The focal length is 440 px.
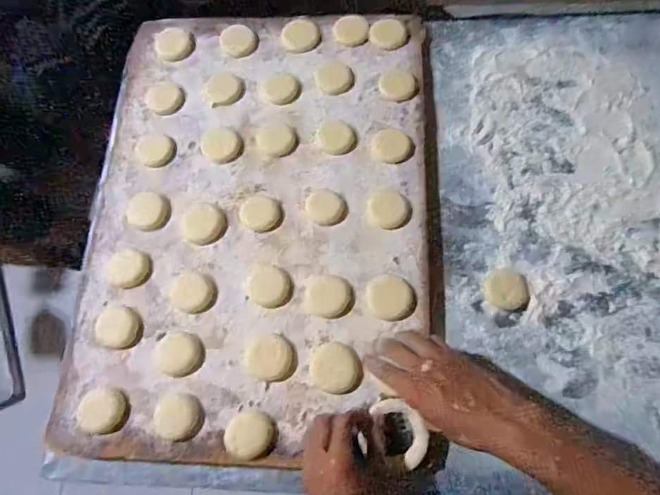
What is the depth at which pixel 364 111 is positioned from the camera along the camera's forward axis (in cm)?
59.5

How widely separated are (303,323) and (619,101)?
0.517 m

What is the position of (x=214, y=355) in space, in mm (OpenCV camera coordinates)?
(-131, 122, 509)

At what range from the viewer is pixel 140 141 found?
60.6 cm

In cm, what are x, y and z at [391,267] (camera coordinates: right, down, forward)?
(7.3, 2.3, 52.6)

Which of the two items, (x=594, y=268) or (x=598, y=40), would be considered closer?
(x=594, y=268)

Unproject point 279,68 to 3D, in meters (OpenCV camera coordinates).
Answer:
(-0.071, -0.255, 0.628)

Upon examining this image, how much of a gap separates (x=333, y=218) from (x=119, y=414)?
1.072 ft

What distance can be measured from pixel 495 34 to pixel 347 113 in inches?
10.37

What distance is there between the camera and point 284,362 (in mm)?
503

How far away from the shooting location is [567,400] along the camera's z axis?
0.484 m

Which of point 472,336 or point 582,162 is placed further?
point 582,162

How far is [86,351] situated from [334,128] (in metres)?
0.409

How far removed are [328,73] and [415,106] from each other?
5.22 inches

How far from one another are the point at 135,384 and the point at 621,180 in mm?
638

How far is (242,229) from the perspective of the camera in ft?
1.817

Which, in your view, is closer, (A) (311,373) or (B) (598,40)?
(A) (311,373)

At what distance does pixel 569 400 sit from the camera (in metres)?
0.483

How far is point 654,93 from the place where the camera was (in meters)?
0.597

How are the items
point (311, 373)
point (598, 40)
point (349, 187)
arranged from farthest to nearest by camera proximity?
1. point (598, 40)
2. point (349, 187)
3. point (311, 373)

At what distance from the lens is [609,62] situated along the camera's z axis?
616 mm

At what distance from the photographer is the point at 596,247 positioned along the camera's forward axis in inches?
20.87

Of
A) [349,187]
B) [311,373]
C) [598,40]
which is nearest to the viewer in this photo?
[311,373]
